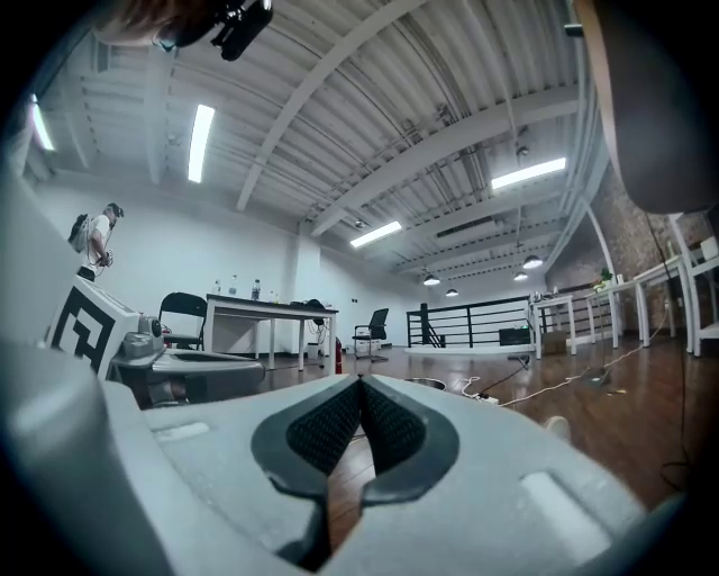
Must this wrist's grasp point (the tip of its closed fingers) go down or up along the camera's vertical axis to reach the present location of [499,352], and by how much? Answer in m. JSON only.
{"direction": "down", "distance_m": 1.142}

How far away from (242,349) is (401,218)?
4.249 meters

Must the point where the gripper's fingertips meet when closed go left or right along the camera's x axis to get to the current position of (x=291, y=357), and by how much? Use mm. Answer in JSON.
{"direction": "left", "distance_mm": 1339}

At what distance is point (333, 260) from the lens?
4.325m

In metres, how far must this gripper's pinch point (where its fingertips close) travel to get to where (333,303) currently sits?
4.066

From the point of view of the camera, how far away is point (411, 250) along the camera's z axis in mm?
5355

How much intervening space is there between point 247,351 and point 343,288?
2.654 meters

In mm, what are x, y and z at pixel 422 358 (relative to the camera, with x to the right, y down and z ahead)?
(1167, 1329, 3005)

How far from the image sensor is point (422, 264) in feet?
19.062

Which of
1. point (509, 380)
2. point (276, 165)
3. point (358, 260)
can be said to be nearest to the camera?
point (509, 380)

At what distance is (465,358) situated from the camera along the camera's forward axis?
252.4 centimetres

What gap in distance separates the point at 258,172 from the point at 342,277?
3.004 meters

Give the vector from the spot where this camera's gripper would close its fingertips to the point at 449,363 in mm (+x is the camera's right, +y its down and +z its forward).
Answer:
(1338, 1084, 2167)

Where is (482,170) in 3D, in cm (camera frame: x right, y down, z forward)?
(209.2, -206.0, 220.6)

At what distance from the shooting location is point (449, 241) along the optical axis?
162.26 inches

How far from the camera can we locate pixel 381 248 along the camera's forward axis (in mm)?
4759

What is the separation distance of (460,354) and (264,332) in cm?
380.9

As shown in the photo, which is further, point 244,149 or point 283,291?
point 283,291

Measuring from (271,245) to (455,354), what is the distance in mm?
4317

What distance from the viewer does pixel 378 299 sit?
5.367 meters

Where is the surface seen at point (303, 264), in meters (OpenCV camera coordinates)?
(-1.244, -0.513, 3.483)

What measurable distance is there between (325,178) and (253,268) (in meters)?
2.116

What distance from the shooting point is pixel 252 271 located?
285.4cm

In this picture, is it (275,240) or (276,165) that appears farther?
(275,240)

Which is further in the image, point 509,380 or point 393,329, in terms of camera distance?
point 393,329

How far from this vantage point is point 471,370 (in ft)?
5.754

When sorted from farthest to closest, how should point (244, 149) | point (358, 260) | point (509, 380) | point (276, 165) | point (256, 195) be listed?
point (358, 260) > point (256, 195) > point (276, 165) > point (244, 149) > point (509, 380)
